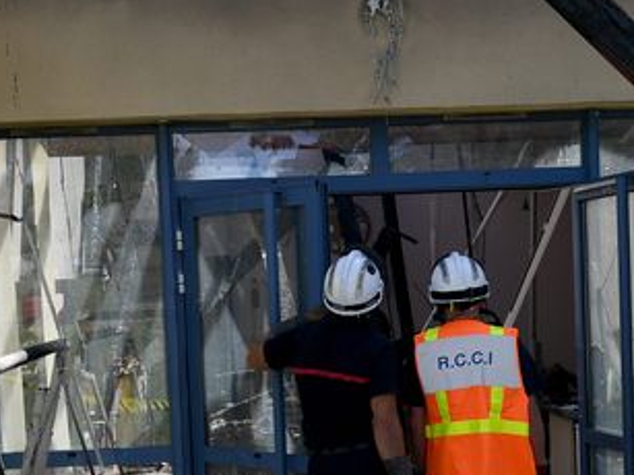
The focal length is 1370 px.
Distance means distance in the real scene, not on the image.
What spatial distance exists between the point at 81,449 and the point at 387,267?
371 centimetres

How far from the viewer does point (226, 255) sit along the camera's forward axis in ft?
19.1

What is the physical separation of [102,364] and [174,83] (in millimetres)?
1278

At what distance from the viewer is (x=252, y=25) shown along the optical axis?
5.83 metres

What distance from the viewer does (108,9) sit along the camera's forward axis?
5816 mm

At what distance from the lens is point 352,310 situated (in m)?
4.96

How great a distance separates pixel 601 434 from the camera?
5743mm

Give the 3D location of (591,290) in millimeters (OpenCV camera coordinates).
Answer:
(1181, 227, 5836)

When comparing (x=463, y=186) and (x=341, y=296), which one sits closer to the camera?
(x=341, y=296)

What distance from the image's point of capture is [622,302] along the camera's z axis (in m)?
5.39

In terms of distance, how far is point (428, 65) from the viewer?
19.2ft

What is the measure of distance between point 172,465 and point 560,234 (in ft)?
14.5

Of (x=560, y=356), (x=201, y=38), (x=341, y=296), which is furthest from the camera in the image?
(x=560, y=356)

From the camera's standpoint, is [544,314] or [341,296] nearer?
[341,296]

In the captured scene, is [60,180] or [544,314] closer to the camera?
[60,180]

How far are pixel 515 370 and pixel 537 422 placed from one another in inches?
10.7

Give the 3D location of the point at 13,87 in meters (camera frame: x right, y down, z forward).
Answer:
(-1.27, -0.63, 5.83)

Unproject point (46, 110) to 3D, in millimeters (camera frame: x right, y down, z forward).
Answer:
(-1134, -533, 5829)

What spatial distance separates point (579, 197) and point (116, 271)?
2047mm

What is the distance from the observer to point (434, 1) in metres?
5.83

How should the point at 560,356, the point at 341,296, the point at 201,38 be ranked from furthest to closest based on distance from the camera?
the point at 560,356, the point at 201,38, the point at 341,296

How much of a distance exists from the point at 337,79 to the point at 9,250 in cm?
162

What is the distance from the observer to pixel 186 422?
6.00m
